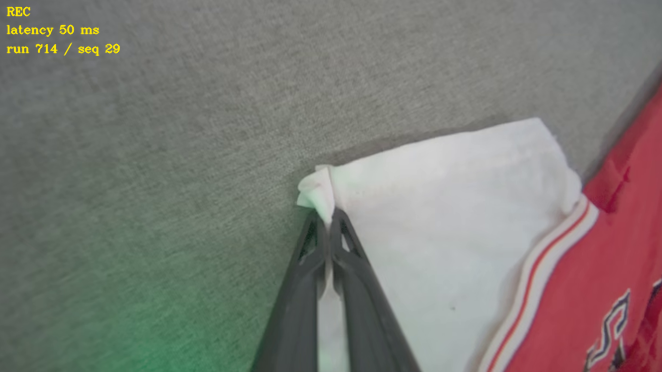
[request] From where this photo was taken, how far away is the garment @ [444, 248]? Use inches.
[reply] 5.1
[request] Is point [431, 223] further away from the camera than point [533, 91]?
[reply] No
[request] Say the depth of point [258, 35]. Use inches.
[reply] 4.5
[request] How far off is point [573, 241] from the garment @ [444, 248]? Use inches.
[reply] 4.1
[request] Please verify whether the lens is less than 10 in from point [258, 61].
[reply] Yes
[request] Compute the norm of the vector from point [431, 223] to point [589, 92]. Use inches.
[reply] 8.4
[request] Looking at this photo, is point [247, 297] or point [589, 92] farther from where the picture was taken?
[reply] point [589, 92]
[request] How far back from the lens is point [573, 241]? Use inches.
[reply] 6.5
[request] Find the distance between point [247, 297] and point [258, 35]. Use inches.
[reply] 4.4
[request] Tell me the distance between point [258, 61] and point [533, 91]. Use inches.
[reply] 7.5
